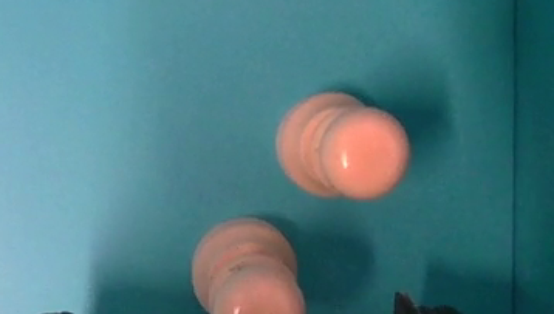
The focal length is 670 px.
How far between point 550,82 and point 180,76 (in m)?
0.055

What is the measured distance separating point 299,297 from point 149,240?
0.030 m

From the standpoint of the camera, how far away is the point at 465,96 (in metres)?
0.110

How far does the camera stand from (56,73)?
0.101 meters

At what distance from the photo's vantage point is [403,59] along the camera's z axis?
0.108 metres

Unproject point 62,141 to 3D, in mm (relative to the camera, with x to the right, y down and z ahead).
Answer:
(-33, -2, 102)

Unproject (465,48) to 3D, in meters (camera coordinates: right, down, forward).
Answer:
(0.030, -0.018, 0.109)

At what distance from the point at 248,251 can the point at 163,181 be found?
0.72 inches

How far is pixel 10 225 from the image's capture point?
0.102m

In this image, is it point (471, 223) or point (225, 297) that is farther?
point (471, 223)

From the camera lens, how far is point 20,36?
99 millimetres

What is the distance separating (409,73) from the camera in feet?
0.356

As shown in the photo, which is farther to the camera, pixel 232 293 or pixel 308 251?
pixel 308 251

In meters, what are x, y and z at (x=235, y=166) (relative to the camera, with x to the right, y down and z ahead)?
(-0.007, 0.001, 0.106)

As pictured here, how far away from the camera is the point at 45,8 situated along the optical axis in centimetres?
10.0

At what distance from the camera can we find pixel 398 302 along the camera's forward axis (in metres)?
0.097

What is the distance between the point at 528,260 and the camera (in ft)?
0.353

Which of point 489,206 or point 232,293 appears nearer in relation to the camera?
point 232,293
